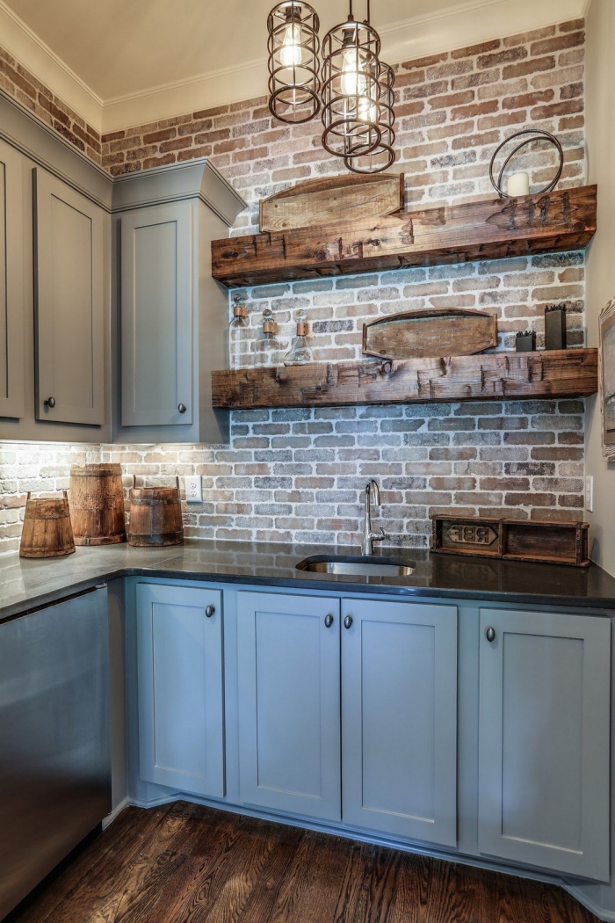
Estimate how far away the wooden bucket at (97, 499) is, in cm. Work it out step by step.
Edges: (93, 464), (99, 545)
Real size ≈ 37.4 cm
Size in pixels = √((99 - 93)² + (545 - 464)²) = 81 px
Focal length ≈ 520 px
Depth = focal length · real size / size in pixels = 520 · 37.4 / 81 = 240.1 cm
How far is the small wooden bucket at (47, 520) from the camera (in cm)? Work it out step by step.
Edges: (29, 492), (29, 558)
Real size ≈ 26.7 cm
Size in pixels = 558 - 492 = 66 px
Depth = focal length · real size / size in pixels = 520 · 26.7 / 66 = 210.4 cm
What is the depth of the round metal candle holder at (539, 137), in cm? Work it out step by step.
Edges: (489, 163), (563, 162)
Real size ≈ 28.9 cm
Size in pixels = √((563 - 489)² + (163 - 162)²) = 74 px
Depth = focal length · real size / size in pixels = 520 · 28.9 / 74 = 203.1 cm
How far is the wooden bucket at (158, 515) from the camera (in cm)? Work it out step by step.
Edges: (135, 476), (135, 546)
Real size ≈ 31.7 cm
Size in pixels = 546 - 476 = 70 px
Depth = focal length · real size / size in pixels = 520 · 31.7 / 70 = 235.5 cm
